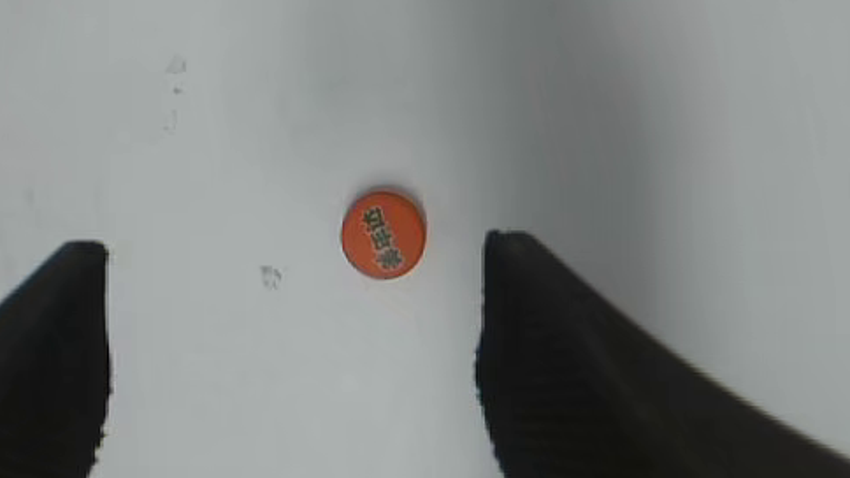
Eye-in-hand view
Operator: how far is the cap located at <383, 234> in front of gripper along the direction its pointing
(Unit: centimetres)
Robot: About 14.6 cm.
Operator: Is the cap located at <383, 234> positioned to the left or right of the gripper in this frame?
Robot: Right, as far as I can tell.
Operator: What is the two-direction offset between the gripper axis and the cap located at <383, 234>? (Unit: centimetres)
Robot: It's 3.2 cm right and 7.9 cm down.
